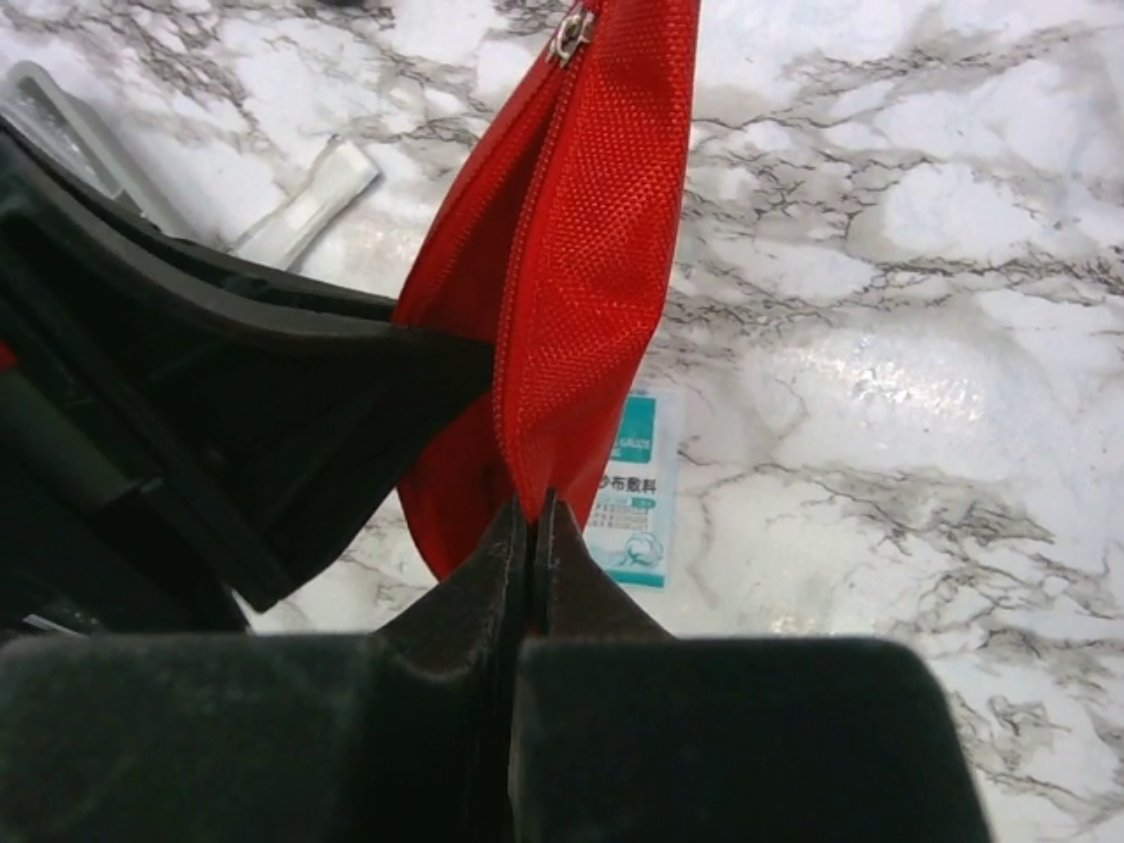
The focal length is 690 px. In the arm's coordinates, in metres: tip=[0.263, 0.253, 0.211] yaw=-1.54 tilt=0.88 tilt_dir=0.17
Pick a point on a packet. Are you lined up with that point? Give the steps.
Packet: pixel (634, 489)
Where the gripper would land if it went straight down: (618, 465)
Offset right in the picture ≈ 0.008 m
Offset up in the picture ≈ -0.011 m
Picture right, in the arm's axes = (cos(yaw), sin(yaw)) = (cos(-1.54), sin(-1.54)) = (0.031, -1.000)
Picture up, in the arm's axes = (-sin(yaw), cos(yaw)) = (1.000, 0.031)
Move = offset right × picture right + offset up × picture up = 0.008 × (0.031, -1.000) + (-0.011) × (1.000, 0.031) = (-0.011, -0.008) m
New position = tip + move = (0.263, 0.253) + (-0.011, -0.008) = (0.252, 0.245) m
Length of the move = √((-0.011)² + (-0.008)²) = 0.014 m
Lined up (within 0.02 m)? 0.014 < 0.02, so yes
